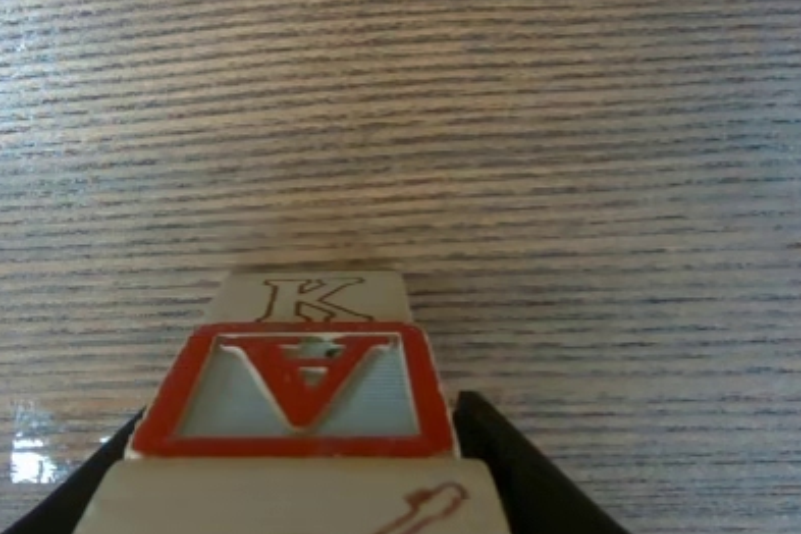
how much do we shift the wrist sideways to center the fingers on the whitish wooden cube at x=174, y=504
Measure in centimeters. Roughly is fine.
left: 1

